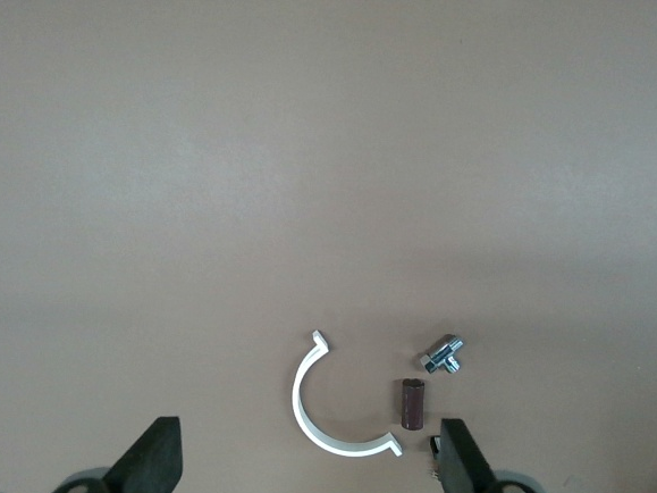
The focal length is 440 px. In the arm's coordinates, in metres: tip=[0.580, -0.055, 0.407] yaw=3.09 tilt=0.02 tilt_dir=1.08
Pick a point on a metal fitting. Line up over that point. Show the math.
Metal fitting: at (441, 357)
Going straight down, the gripper lands at: (333, 291)
Gap right in the image ≈ 0.140 m
Gap up in the image ≈ -0.087 m
Image right, in the arm's axes = (cos(yaw), sin(yaw)) = (cos(3.09), sin(3.09)) = (-0.999, 0.052)
Image up, in the arm's axes = (-sin(yaw), cos(yaw)) = (-0.052, -0.999)
Move = gap right · image right + gap up · image up = 0.140 · (-0.999, 0.052) + (-0.087) · (-0.052, -0.999) = (-0.135, 0.094) m
New position = tip + move = (0.580, -0.055) + (-0.135, 0.094) = (0.445, 0.039) m
Distance to move = √((-0.135)² + 0.094²) = 0.165 m
Lined up to begin with (within 0.02 m)? 0.165 ≥ 0.02, so no
